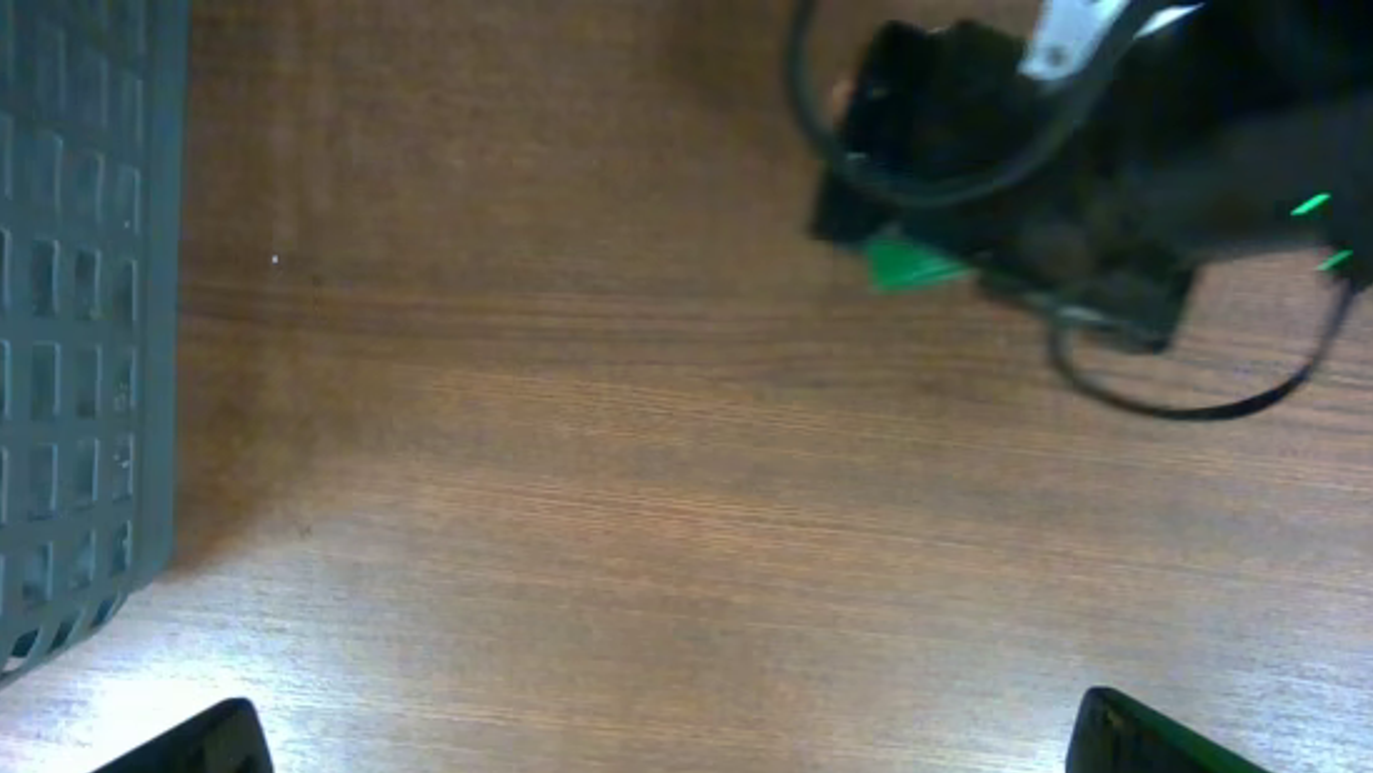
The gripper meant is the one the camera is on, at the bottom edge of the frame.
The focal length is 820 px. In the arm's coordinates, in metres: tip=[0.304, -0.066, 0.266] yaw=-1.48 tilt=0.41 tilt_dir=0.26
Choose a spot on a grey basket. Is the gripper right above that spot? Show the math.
Grey basket: pixel (26, 86)
Spot straight below the gripper: (715, 497)
Offset right in the picture ≈ -0.231 m
Offset up in the picture ≈ 0.144 m
Picture right, in the arm's axes = (cos(yaw), sin(yaw)) = (cos(-1.48), sin(-1.48)) = (0.091, -0.996)
Picture up, in the arm's axes = (-sin(yaw), cos(yaw)) = (0.996, 0.091)
Move = offset right × picture right + offset up × picture up = -0.231 × (0.091, -0.996) + 0.144 × (0.996, 0.091) = (0.122, 0.243) m
Goal = tip + move = (0.304, -0.066) + (0.122, 0.243) = (0.426, 0.177) m
Distance to move = √(0.122² + 0.243²) = 0.272 m
Lined up (within 0.02 m)? 0.272 ≥ 0.02, so no
